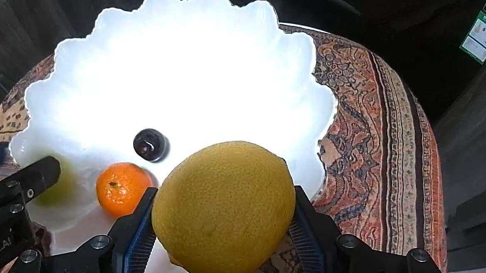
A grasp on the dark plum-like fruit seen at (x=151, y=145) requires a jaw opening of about 1.2 inches.
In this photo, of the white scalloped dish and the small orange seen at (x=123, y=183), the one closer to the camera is the small orange.
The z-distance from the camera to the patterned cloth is 7.6 inches.
